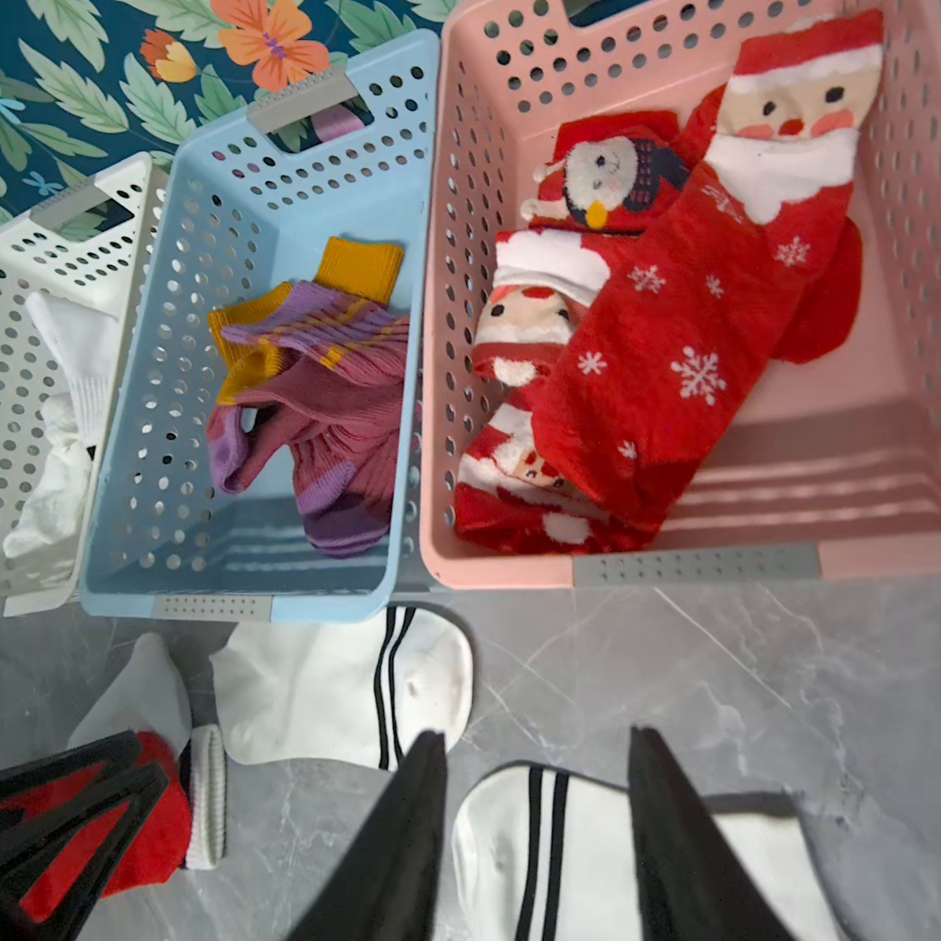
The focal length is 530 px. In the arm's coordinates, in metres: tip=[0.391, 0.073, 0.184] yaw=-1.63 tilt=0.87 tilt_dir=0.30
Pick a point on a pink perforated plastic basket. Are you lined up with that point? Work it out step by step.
Pink perforated plastic basket: at (886, 462)
Going straight down, the gripper lands at: (666, 696)
Error right in the image ≈ 0.103 m
Error up in the image ≈ 0.093 m
Image right, in the arm's axes = (cos(yaw), sin(yaw)) = (cos(-1.63), sin(-1.63)) = (-0.059, -0.998)
Image up, in the arm's axes = (-sin(yaw), cos(yaw)) = (0.998, -0.059)
Move = error right × image right + error up × image up = 0.103 × (-0.059, -0.998) + 0.093 × (0.998, -0.059) = (0.087, -0.108) m
New position = tip + move = (0.391, 0.073) + (0.087, -0.108) = (0.478, -0.035) m
Distance to move = √(0.087² + (-0.108)²) = 0.139 m
Lined up (within 0.02 m)? 0.139 ≥ 0.02, so no
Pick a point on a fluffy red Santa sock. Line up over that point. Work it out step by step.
Fluffy red Santa sock: at (662, 364)
Going straight down, the gripper lands at: (666, 696)
Error right in the image ≈ 0.016 m
Error up in the image ≈ 0.130 m
Image right, in the arm's axes = (cos(yaw), sin(yaw)) = (cos(-1.63), sin(-1.63)) = (-0.059, -0.998)
Image up, in the arm's axes = (-sin(yaw), cos(yaw)) = (0.998, -0.059)
Move = error right × image right + error up × image up = 0.016 × (-0.059, -0.998) + 0.130 × (0.998, -0.059) = (0.129, -0.024) m
New position = tip + move = (0.391, 0.073) + (0.129, -0.024) = (0.520, 0.049) m
Distance to move = √(0.129² + (-0.024)²) = 0.131 m
Already lined up (within 0.02 m)? 0.131 ≥ 0.02, so no
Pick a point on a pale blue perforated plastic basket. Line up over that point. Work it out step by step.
Pale blue perforated plastic basket: at (196, 554)
Going straight down, the gripper lands at: (666, 696)
Error right in the image ≈ -0.289 m
Error up in the image ≈ 0.072 m
Image right, in the arm's axes = (cos(yaw), sin(yaw)) = (cos(-1.63), sin(-1.63)) = (-0.059, -0.998)
Image up, in the arm's axes = (-sin(yaw), cos(yaw)) = (0.998, -0.059)
Move = error right × image right + error up × image up = -0.289 × (-0.059, -0.998) + 0.072 × (0.998, -0.059) = (0.089, 0.284) m
New position = tip + move = (0.391, 0.073) + (0.089, 0.284) = (0.480, 0.357) m
Distance to move = √(0.089² + 0.284²) = 0.298 m
Already lined up (within 0.02 m)? 0.298 ≥ 0.02, so no
